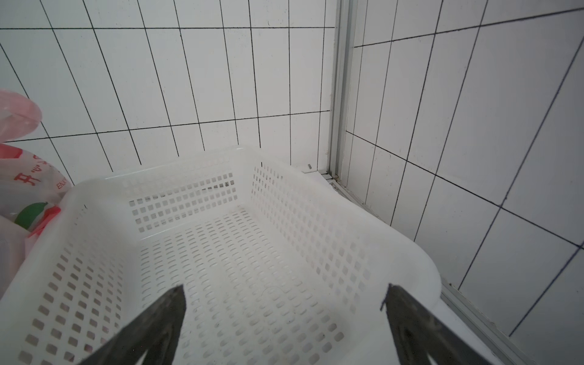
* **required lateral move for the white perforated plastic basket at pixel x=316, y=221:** right
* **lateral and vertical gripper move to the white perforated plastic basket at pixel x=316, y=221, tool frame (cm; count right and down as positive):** [3.8, 6.5]
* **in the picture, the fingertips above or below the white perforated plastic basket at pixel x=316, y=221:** below
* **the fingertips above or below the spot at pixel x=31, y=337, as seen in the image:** above
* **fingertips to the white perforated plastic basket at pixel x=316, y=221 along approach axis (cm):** 14.3
